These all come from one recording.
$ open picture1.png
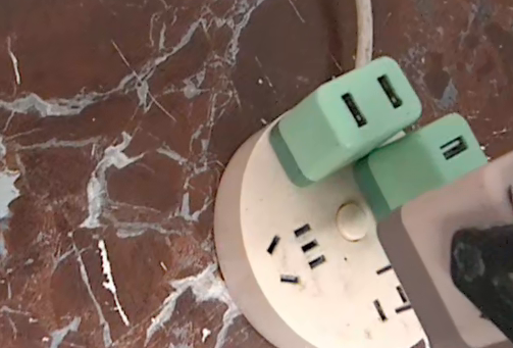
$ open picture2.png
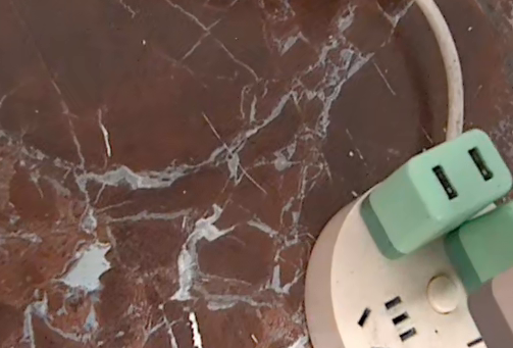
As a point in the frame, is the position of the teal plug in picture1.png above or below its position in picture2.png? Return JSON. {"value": "above"}
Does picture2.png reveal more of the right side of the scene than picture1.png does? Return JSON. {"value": "no"}
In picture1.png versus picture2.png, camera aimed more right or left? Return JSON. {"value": "right"}
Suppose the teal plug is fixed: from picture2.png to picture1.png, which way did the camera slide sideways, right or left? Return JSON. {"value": "right"}
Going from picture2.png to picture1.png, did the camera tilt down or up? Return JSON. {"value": "down"}
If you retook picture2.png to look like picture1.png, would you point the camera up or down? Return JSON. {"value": "down"}
